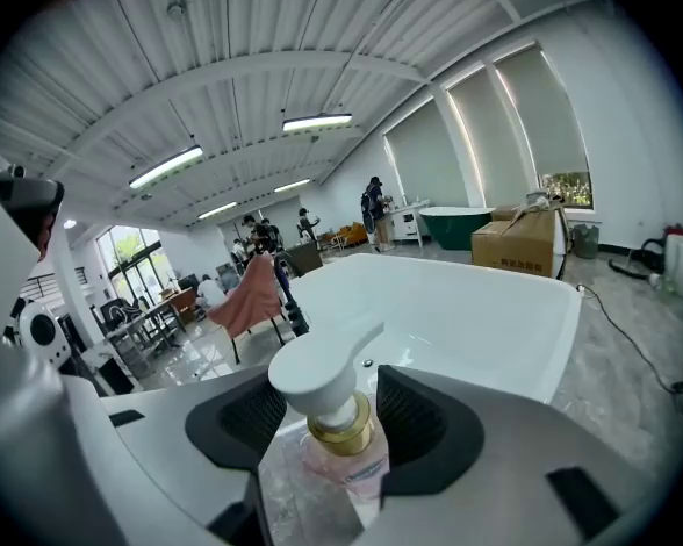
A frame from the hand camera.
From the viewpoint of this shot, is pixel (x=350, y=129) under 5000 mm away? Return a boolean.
True
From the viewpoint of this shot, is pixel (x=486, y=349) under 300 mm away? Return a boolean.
False
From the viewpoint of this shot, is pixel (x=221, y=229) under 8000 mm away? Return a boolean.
True
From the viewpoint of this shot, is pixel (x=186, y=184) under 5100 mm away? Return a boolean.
True
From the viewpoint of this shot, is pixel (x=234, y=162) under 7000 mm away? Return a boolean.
True
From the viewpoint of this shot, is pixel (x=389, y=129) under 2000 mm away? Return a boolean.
False
